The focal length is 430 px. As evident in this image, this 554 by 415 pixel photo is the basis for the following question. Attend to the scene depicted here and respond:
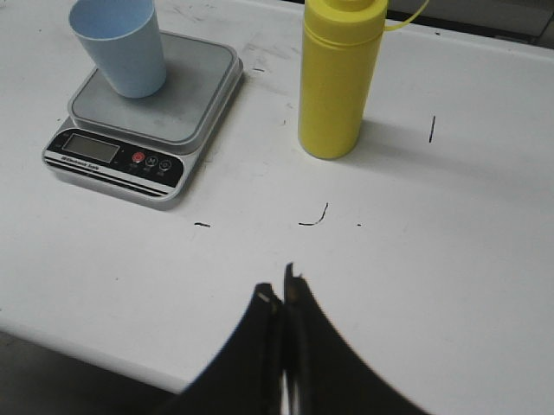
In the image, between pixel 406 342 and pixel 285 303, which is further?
pixel 406 342

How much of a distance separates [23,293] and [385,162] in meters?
0.358

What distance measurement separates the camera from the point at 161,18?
55.9 centimetres

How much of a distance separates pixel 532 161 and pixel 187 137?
0.348 metres

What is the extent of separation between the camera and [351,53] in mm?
319

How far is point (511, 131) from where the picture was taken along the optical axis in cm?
45.6

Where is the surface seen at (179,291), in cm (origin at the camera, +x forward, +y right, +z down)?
(37.2, -8.3, 8.2)

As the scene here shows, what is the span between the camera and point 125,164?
41.5 centimetres

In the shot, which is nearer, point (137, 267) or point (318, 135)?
point (137, 267)

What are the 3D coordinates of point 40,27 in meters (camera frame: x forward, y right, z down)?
(0.554, -0.302, -0.220)

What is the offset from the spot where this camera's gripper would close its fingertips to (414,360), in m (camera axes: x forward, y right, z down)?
(0.223, 0.107, 0.097)

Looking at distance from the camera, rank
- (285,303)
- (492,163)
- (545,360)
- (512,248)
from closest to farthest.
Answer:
(285,303)
(545,360)
(512,248)
(492,163)

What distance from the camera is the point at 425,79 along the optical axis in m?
0.498

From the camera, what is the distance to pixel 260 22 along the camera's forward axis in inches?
21.74

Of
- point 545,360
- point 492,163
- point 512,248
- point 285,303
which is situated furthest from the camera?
point 492,163

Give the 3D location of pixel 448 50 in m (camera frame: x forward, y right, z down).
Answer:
(0.521, 0.211, -0.178)

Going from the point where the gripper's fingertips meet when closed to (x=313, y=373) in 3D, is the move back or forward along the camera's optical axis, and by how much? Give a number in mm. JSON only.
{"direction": "back", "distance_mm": 45}

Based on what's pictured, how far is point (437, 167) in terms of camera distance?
0.435m

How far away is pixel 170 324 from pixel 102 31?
27.5cm

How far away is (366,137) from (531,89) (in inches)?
8.04

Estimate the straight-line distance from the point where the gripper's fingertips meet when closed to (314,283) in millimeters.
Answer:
263

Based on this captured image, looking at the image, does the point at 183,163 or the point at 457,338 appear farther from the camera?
the point at 183,163

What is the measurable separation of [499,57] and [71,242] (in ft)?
1.689

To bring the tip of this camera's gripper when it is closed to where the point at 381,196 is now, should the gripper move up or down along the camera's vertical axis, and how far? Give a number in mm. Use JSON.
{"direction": "up", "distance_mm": 33}

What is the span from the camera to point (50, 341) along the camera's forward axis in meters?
0.352

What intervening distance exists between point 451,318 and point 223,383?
1.096 feet

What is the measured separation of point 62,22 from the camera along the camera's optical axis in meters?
0.558
